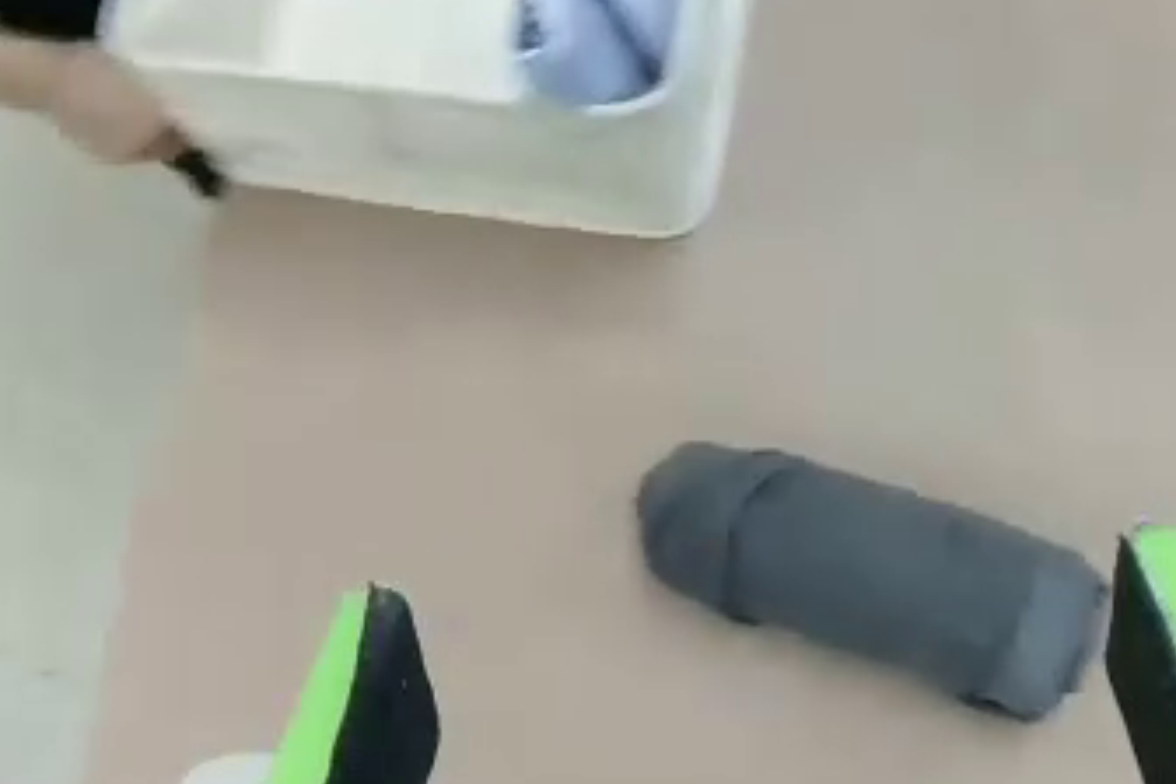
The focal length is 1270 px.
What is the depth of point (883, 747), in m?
0.555
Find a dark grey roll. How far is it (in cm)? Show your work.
Location: (869, 582)
Edges: (837, 652), (896, 487)
Span in the image = √((896 - 837)² + (652 - 487)²) = 175 px
Physical span ≈ 7.7 cm
Depth = focal length × physical span / span in the image = 1270 × 7.7 / 175 = 55.9 cm
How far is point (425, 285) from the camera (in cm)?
65.8
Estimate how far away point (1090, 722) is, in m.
0.547
